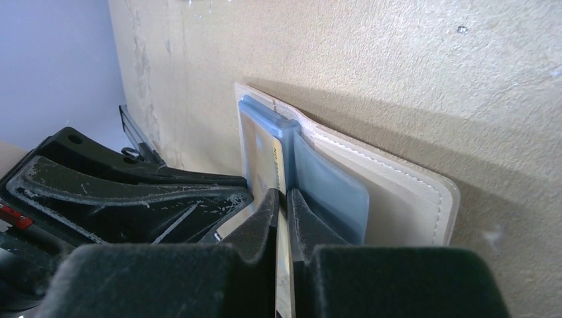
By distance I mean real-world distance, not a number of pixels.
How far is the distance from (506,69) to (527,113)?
0.045 feet

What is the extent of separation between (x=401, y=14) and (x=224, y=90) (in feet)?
0.504

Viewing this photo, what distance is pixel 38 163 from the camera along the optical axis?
15.0 cm

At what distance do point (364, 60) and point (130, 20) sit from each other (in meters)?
0.429

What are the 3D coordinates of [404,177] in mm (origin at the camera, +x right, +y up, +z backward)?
(46, -5, -112)

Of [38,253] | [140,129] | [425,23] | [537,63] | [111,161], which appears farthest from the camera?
[140,129]

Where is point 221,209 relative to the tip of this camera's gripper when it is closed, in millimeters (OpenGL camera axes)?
(-41, -14, -39)

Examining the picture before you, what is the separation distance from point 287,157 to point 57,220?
126mm

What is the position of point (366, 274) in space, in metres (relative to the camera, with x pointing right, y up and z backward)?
(0.009, -0.012, -0.032)

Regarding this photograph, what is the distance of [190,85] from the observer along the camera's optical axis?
0.283m

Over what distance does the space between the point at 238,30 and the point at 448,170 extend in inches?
6.07

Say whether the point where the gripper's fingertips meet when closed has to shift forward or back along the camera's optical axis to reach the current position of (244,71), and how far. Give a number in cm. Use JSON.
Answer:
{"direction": "forward", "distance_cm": 4.5}

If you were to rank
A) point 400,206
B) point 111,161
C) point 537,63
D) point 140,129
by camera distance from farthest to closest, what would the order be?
point 140,129 > point 111,161 > point 400,206 > point 537,63

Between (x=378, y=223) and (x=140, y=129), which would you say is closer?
(x=378, y=223)

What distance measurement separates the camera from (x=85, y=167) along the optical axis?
0.171 meters

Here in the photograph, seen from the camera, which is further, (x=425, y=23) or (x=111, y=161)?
(x=111, y=161)

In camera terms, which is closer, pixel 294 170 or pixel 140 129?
pixel 294 170

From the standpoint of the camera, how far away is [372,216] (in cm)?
12.9

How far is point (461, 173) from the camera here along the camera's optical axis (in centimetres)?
9.7

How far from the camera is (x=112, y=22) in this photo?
525 millimetres

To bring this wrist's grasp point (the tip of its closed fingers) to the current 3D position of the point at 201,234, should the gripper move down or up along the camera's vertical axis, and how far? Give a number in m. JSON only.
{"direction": "down", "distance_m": 0.032}

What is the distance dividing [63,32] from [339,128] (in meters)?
0.635

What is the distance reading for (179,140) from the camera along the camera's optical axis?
0.355 metres

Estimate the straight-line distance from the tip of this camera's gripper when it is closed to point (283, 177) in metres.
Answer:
0.008

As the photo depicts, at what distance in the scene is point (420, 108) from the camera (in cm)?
10.4

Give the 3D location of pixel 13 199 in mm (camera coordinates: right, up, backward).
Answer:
(-132, -17, -138)

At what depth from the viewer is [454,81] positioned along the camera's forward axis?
0.092 metres
